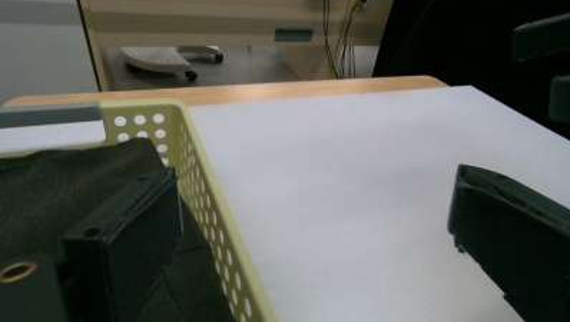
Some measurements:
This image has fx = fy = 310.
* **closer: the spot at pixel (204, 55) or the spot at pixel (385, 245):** spot at pixel (385, 245)
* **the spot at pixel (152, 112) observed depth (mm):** 263
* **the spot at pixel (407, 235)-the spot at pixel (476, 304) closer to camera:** spot at pixel (476, 304)
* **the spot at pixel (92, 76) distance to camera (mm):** 1259
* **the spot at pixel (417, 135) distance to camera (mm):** 456
